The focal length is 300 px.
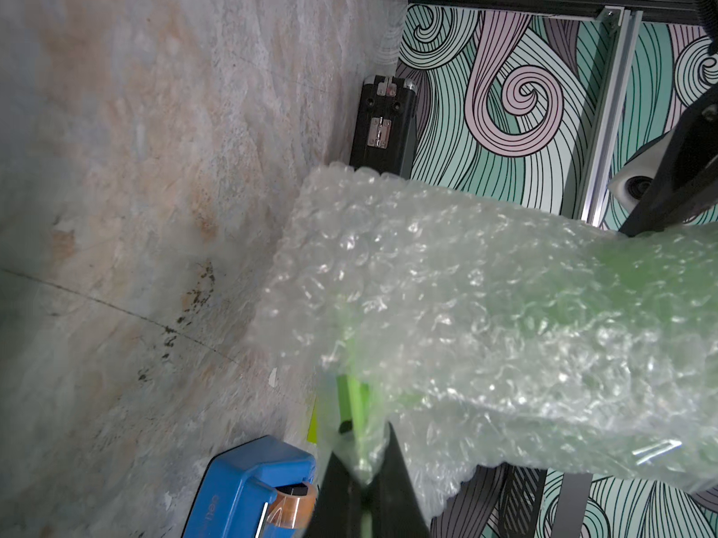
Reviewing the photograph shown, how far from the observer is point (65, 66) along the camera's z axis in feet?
0.270

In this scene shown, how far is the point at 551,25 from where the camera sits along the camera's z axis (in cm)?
54.8

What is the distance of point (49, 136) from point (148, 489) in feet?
0.503

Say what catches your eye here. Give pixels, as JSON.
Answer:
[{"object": "bubble wrap", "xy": [437, 279]}]

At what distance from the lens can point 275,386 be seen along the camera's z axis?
11.55 inches

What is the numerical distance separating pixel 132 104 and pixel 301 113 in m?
0.137

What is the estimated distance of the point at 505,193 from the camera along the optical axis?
0.572 metres

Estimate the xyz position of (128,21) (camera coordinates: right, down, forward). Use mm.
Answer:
(-72, -72, 95)

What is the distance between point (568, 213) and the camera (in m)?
0.551

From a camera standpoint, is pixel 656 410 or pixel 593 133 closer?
pixel 656 410

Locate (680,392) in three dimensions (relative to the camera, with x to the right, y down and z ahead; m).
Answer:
(0.092, 0.033, 0.085)

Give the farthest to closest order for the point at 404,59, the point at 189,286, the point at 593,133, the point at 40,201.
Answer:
the point at 404,59, the point at 593,133, the point at 189,286, the point at 40,201

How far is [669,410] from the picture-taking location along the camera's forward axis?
0.085 meters

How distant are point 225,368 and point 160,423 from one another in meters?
0.049

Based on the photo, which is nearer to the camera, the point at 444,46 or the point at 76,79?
the point at 76,79

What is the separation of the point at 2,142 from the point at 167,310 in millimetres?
78

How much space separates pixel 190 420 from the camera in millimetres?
172

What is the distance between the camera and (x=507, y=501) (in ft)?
1.844
